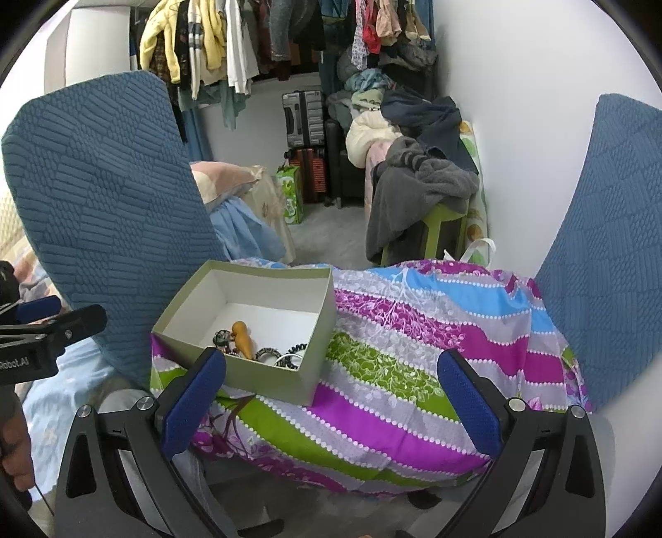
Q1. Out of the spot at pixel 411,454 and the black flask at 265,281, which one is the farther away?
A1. black flask not found

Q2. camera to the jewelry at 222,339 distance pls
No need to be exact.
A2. 41 cm

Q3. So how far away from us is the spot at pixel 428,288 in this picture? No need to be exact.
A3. 47 cm

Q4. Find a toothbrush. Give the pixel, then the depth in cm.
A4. not in the image

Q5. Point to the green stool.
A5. 438,223

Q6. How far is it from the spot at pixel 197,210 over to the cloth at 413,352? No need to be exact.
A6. 48 cm

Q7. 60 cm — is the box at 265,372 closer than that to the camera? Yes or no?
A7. yes

